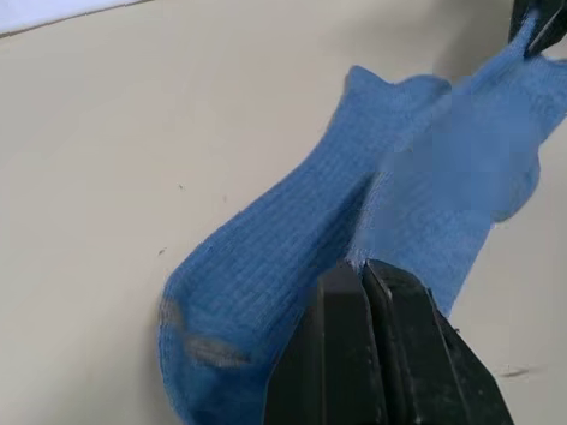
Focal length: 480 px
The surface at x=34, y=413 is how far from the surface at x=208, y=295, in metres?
My estimate is 0.055 metres.

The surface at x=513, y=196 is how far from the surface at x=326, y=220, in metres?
My estimate is 0.084 metres.

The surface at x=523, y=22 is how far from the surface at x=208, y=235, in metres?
My estimate is 0.149 metres.

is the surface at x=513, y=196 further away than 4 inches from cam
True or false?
true

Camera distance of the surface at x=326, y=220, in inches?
I'd say 7.1 inches.

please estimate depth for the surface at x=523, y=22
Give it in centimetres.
Roughly 18.7 centimetres.

